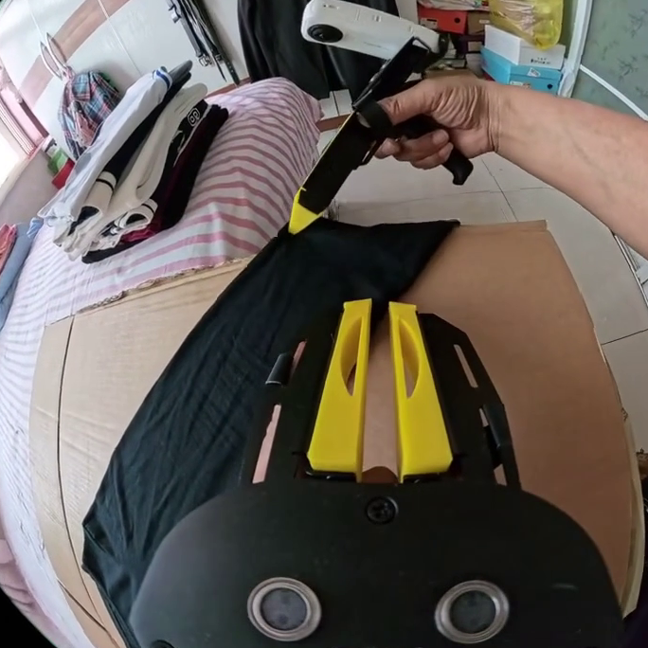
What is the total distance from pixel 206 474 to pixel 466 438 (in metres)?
0.226

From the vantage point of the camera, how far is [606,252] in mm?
710

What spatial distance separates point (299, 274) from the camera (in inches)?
9.39

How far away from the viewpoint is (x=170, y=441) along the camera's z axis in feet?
0.747

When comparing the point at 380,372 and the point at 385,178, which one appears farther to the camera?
the point at 385,178

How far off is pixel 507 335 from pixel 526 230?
0.112 meters

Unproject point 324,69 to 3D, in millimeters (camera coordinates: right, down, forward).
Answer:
(-57, -1174, 898)

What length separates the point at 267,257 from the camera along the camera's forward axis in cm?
26.0

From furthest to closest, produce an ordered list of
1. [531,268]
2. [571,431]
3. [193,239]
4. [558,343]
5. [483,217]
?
[483,217] > [193,239] > [531,268] > [558,343] > [571,431]

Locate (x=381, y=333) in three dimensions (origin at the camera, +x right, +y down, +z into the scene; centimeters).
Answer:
(4.4, 0.7, 20.1)

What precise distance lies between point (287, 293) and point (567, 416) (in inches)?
9.87

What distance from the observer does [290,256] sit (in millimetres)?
250

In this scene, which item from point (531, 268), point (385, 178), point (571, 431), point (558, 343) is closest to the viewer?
point (571, 431)

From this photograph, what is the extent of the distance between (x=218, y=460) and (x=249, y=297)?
0.148 m

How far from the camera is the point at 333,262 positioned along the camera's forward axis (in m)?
0.231

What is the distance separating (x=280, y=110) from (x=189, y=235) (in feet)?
1.388

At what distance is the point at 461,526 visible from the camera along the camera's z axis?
1.62 inches

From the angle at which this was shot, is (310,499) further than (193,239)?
No

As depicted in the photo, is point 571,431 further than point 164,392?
No

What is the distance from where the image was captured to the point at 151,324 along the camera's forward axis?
293mm

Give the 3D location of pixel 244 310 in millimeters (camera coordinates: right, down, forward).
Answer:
(-74, -12, 245)

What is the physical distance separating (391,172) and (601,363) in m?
1.268

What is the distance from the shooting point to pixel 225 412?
21.8 centimetres
